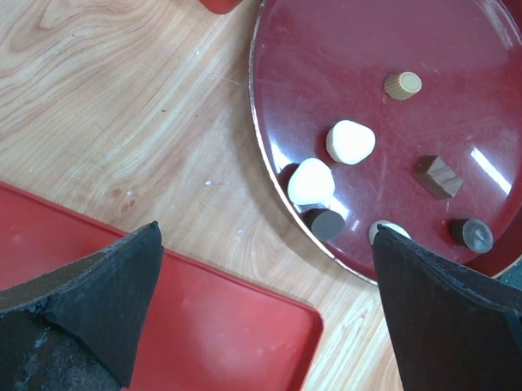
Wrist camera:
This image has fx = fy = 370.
1. Describe the red lid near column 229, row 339's position with the gripper's fingertips as the reference point: three values x, y, z in inches, camera axes x right, y down, z forward.
-1.0, 3.3, 4.0
2. Determine where the cream heart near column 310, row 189 lies with respect to the gripper's fingertips, reporting x, y, z in inches with camera axes x right, y down, z forward.
1.1, -0.7, 3.9
